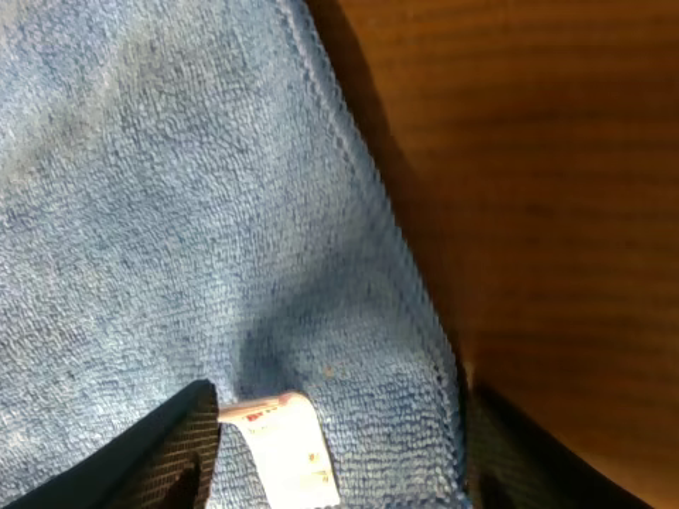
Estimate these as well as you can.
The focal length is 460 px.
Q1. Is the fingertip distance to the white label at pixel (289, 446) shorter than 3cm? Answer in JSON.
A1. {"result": true}

